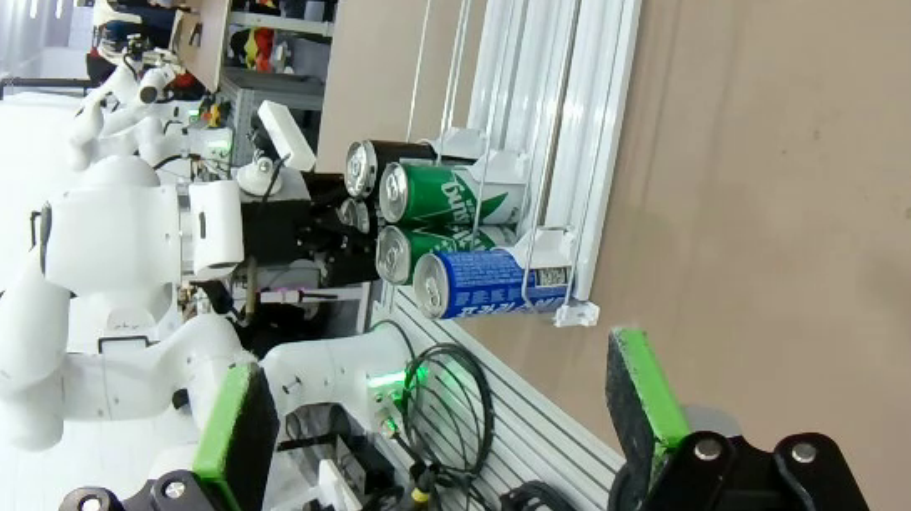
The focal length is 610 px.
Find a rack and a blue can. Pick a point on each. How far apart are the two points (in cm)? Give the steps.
Rack: at (557, 0), depth ≈ 55.2 cm
Blue can: at (457, 284), depth ≈ 44.6 cm
Difference in the image plane ≈ 26.5 cm
Depth difference = 55.2 - 44.6 = 10.6 cm
Total distance = √(difference in the image plane² + depth difference²) = √(26.5² + 10.6²) = 28.5 cm
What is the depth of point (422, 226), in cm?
52.8
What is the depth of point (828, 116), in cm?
34.5
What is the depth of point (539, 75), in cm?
57.2
